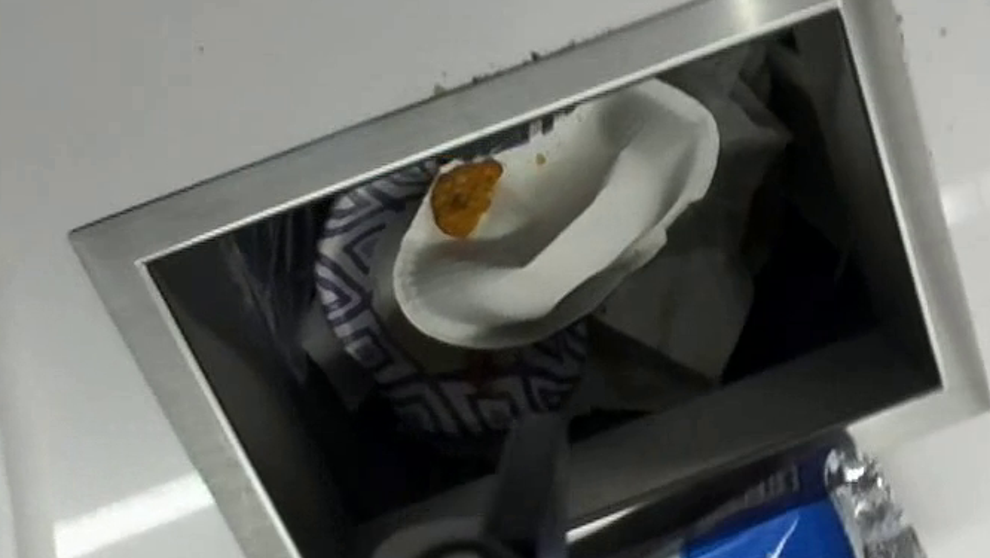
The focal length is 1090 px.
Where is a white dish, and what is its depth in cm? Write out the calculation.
Location: (601, 182)
Edge pixels: (404, 314), (717, 131)
Size in pixels = √((717 - 404)² + (314 - 131)²) = 363 px
Real size ≈ 17.9 cm
Depth = focal length · real size / size in pixels = 1090 · 17.9 / 363 = 53.7 cm
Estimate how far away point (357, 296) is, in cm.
58.3
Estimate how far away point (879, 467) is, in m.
0.434
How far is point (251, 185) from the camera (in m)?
0.366
